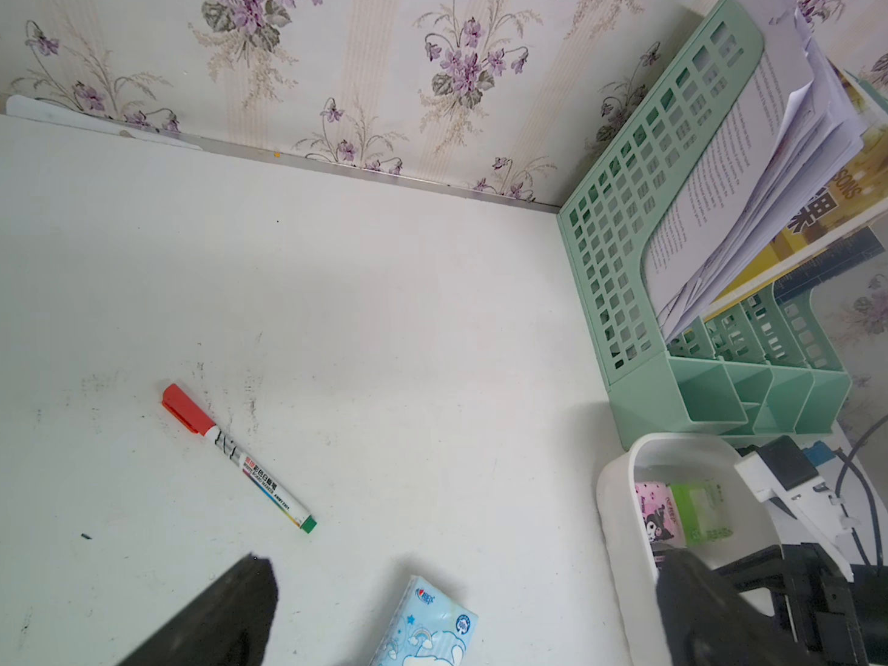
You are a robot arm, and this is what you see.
Query: How far forward, along the gripper's axis, is the white storage box at <668, 458> from the tips of the jaws?
Options: 10 in | 6 in | 16 in
Result: 10 in
Query: How far forward, along the gripper's axis, is the blue packet at <422, 651> from the tips of the jaws?
Options: 2 in | 8 in | 4 in
Result: 4 in
Query: How far forward, along the gripper's axis, is the marker at <179, 405> from the tips of the jaws?
Options: 2 in | 7 in | 3 in
Result: 7 in
Query: What's the left-right and up-down distance between where the gripper is pointing and the blue packet at <422, 651>?
Options: left: 1 in, down: 8 in | left: 1 in, up: 8 in | right: 1 in, down: 8 in | right: 1 in, up: 8 in
Result: left: 1 in, down: 8 in
Query: Compared with the jaws, is the white storage box at <668, 458> on the left or the right?
Options: right | left
Result: right
Query: Left or right of the claw is the marker at <179, 405>?
Options: left | right
Result: left
